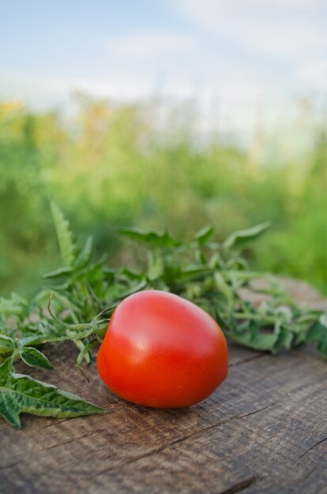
Let's figure out how wide the red tomato at x=162, y=351 is. -> 0.058 m
How far into the scene is the red tomato at x=162, y=351, counting from the camera? -> 0.450 m
